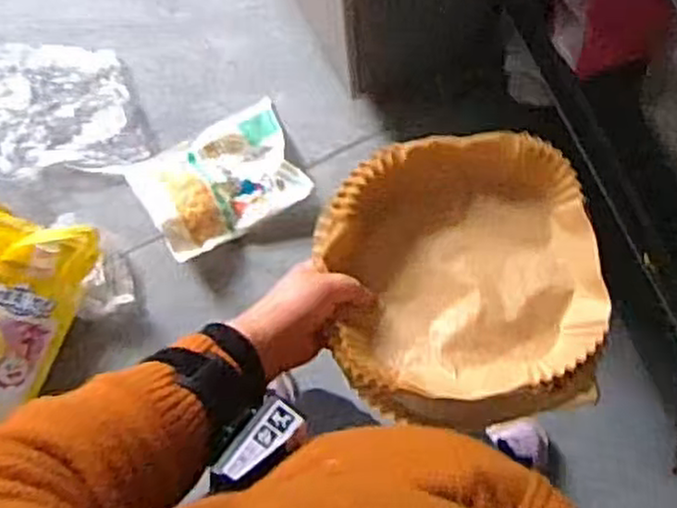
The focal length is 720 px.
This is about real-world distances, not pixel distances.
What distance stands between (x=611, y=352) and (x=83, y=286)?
98.6cm

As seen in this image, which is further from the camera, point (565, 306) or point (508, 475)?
point (565, 306)

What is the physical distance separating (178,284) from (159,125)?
0.309m

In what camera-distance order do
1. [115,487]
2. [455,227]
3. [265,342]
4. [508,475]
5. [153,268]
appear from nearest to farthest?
[115,487] → [508,475] → [265,342] → [455,227] → [153,268]

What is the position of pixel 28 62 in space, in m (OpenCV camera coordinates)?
(-0.580, -0.368, 1.480)

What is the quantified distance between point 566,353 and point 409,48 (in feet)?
2.937

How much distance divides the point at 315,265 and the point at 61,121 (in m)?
1.016

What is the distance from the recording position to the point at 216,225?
4.582ft

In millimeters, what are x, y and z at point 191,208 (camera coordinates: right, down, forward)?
(-259, -84, 1385)

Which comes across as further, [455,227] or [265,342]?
[455,227]

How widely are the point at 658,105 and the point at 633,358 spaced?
1.910 ft

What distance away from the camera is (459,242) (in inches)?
24.60

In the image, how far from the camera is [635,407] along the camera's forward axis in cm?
135.3

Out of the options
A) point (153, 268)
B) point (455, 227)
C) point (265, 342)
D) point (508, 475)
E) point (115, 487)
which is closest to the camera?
point (115, 487)

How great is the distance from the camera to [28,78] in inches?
58.03

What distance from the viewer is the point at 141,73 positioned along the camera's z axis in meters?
1.463

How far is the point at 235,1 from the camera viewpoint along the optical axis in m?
1.491

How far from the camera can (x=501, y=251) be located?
609mm

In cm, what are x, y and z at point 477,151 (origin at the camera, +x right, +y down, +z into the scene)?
(11.9, -8.6, 59.5)

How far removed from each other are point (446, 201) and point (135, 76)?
1008 mm

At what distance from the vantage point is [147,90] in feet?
4.769

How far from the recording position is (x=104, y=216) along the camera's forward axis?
1419mm

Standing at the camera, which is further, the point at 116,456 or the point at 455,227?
the point at 455,227
